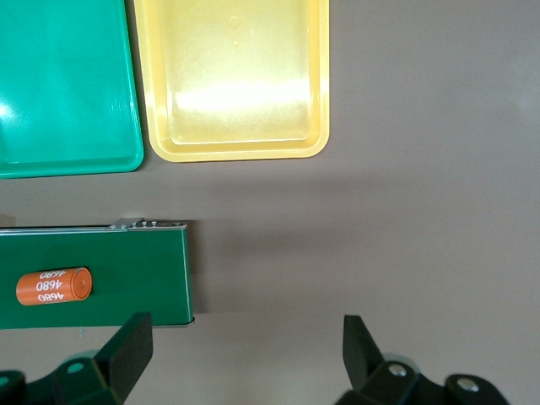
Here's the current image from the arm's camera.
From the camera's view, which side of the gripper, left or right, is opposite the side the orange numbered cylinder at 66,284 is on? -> right
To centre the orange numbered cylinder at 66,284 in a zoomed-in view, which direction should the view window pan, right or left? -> left
